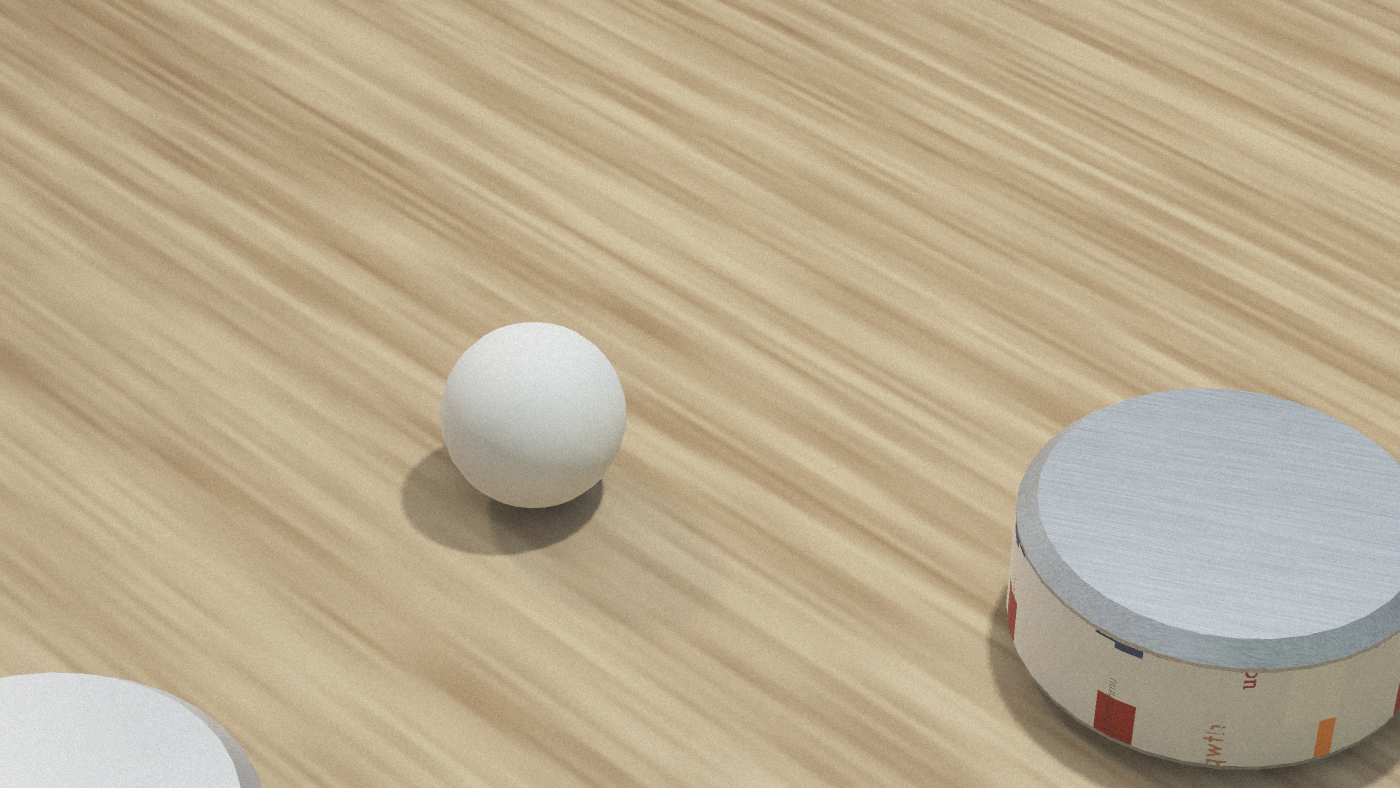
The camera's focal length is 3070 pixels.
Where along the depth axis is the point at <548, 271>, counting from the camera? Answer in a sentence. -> The depth is 73.4 cm.
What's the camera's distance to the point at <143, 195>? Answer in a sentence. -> The depth is 75.7 cm.
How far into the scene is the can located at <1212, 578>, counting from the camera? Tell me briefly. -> 59.6 cm from the camera.
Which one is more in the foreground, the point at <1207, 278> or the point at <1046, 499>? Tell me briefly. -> The point at <1046, 499>, it seems.
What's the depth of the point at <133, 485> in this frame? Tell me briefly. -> Maybe 67.0 cm.
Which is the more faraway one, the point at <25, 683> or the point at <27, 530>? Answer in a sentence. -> It would be the point at <27, 530>.
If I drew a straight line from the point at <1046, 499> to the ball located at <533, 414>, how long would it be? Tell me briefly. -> Straight line: 10.8 cm.
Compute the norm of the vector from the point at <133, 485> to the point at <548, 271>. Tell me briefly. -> 11.9 cm or so.
